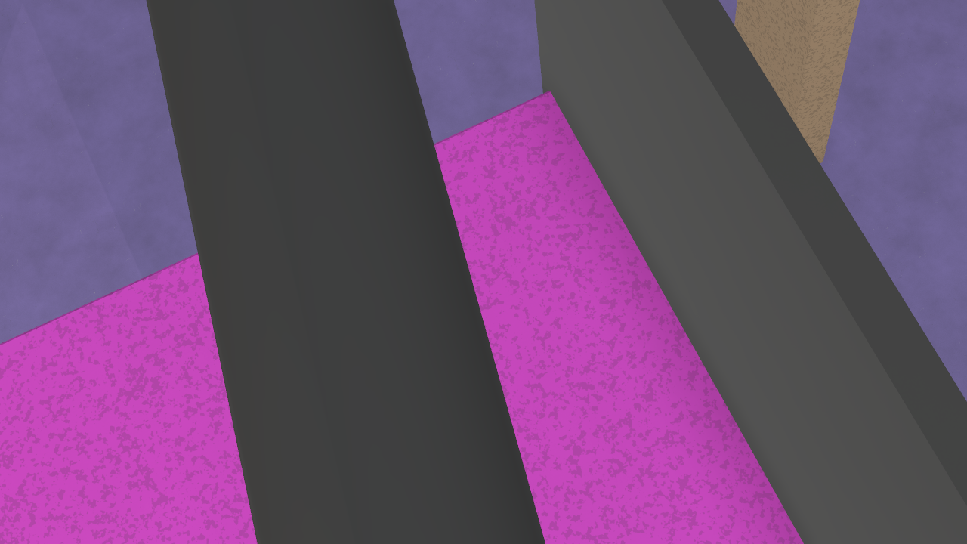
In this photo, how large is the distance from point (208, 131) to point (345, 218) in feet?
0.14

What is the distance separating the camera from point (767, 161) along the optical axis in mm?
700

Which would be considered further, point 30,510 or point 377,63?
point 30,510

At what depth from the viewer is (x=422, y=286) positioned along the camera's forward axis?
0.40 meters

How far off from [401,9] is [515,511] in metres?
1.81

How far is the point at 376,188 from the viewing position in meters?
0.41

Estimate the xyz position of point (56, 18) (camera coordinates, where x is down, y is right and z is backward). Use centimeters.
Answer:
(-30.4, -51.2, -218.8)

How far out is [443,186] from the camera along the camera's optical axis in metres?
0.43

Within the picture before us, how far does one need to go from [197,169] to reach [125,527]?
57.9 cm

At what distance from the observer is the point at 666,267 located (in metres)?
0.96

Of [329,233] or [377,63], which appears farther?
[377,63]

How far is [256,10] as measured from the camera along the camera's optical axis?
42.9 centimetres

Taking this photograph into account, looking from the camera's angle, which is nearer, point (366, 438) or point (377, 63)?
point (366, 438)

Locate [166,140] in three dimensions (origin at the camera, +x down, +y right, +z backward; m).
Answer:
(-0.152, -0.367, -2.115)

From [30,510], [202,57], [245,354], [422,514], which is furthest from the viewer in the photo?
[30,510]

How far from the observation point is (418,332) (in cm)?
39.4

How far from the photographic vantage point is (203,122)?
0.42 metres

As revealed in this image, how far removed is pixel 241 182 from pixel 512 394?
0.58 meters

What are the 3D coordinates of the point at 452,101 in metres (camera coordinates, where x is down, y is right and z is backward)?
(-0.197, -0.036, -2.107)

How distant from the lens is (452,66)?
2124 millimetres

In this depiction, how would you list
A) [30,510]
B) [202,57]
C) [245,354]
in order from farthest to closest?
1. [30,510]
2. [202,57]
3. [245,354]

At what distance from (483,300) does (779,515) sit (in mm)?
198

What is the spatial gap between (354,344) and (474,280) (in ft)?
2.03
